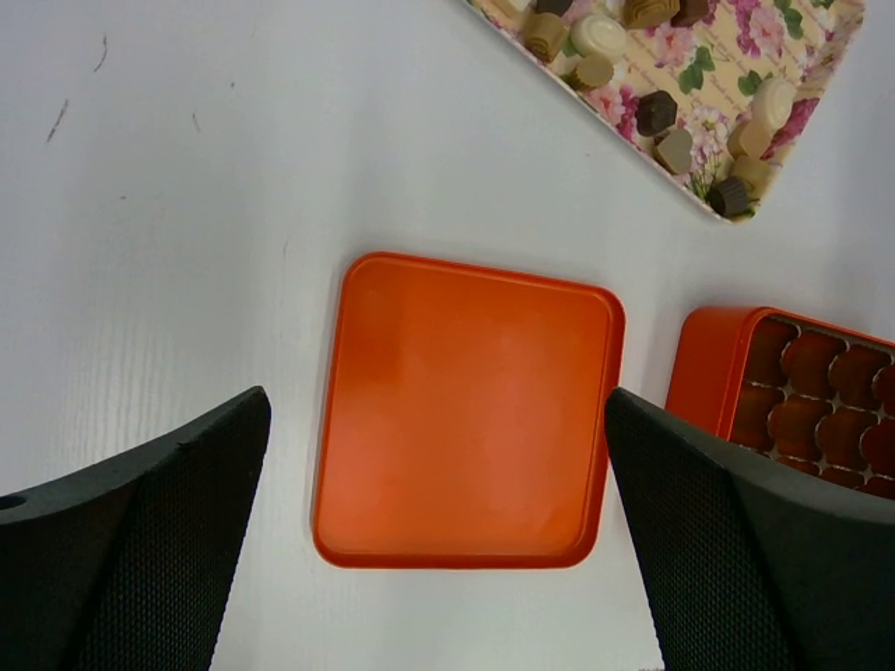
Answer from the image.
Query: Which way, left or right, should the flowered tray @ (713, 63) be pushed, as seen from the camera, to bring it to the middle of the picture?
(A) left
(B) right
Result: A
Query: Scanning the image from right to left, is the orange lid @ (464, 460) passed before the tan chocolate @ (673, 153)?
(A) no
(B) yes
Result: A
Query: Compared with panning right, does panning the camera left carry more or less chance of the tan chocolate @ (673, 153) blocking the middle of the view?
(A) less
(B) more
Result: A
